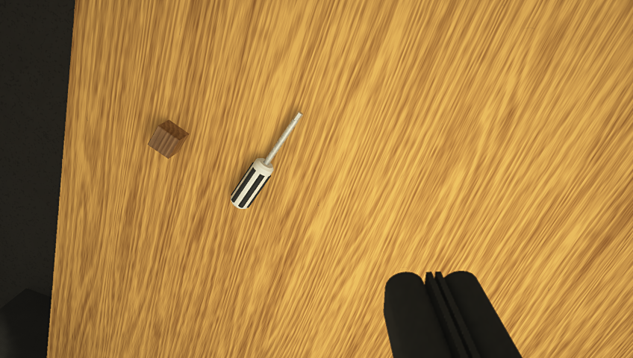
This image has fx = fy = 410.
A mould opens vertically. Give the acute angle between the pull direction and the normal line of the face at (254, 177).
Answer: 8°
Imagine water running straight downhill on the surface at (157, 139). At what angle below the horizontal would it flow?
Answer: 0°
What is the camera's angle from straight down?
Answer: 24°
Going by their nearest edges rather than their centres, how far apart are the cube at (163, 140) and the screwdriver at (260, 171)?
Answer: 8cm
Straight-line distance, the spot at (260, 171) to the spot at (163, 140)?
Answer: 12cm
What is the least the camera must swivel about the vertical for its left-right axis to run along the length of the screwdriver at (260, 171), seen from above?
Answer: 56°
